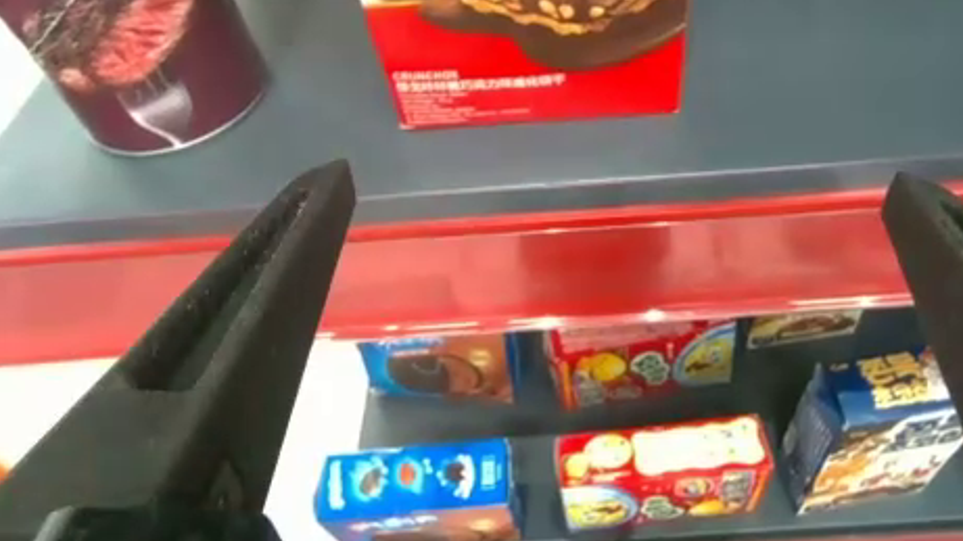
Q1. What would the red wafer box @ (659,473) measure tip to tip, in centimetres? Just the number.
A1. 14.5

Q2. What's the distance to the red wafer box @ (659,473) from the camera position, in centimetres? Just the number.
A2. 46.0

